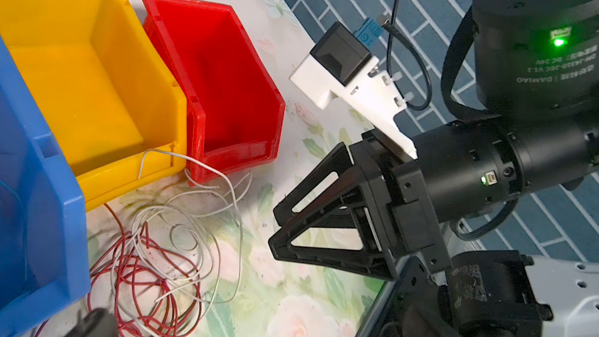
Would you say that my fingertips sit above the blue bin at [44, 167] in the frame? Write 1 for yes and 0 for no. 0
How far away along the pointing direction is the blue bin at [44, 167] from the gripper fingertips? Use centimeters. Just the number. 7.4
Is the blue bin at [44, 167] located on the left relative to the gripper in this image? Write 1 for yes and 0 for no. 1
